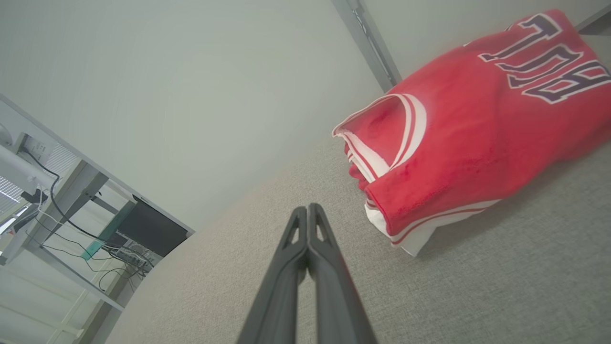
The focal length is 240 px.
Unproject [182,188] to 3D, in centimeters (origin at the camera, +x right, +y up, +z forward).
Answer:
(-48.6, 1.2, 92.6)

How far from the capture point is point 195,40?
2.129 ft

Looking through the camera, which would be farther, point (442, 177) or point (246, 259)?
point (246, 259)

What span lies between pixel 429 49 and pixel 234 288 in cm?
79.5

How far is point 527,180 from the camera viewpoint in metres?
0.164

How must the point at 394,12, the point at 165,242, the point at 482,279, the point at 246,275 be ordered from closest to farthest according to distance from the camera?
the point at 482,279 < the point at 246,275 < the point at 394,12 < the point at 165,242

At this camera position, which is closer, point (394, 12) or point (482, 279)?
point (482, 279)

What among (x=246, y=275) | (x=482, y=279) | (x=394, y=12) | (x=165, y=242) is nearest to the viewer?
(x=482, y=279)

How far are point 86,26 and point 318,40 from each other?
0.633 meters

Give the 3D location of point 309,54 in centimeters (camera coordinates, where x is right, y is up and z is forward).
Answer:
(1.2, 39.5, 67.5)

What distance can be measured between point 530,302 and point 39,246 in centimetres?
174.6

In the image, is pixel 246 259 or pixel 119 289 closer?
pixel 246 259

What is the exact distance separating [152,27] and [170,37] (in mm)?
47

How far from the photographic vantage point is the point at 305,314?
0.700 feet

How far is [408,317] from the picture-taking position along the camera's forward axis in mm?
166

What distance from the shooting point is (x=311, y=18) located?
24.59 inches

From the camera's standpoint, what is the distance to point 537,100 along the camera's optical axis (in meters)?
0.166

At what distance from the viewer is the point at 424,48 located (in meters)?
0.669

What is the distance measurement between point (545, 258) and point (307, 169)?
1.070 feet

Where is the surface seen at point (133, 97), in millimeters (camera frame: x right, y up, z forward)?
(-538, 293, 724)

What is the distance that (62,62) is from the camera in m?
0.645

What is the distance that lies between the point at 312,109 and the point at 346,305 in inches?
30.10

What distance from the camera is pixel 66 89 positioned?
27.07 inches
